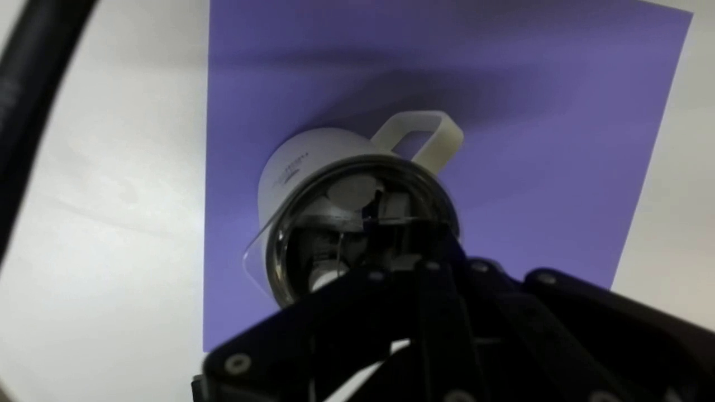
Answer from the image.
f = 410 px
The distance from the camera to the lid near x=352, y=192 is 17 centimeters.
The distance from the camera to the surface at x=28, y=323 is 24 centimeters.
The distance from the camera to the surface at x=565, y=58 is 28 centimeters.
